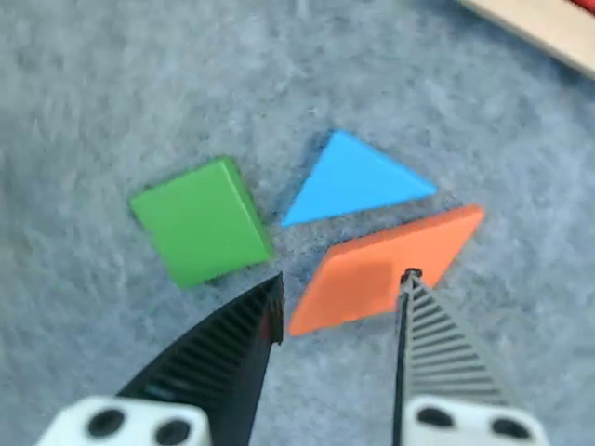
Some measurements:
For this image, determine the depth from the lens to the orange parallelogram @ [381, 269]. Around 13.6 cm
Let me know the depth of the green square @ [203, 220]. Around 13.5 cm
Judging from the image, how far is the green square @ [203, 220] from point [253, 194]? Around 1.9 cm
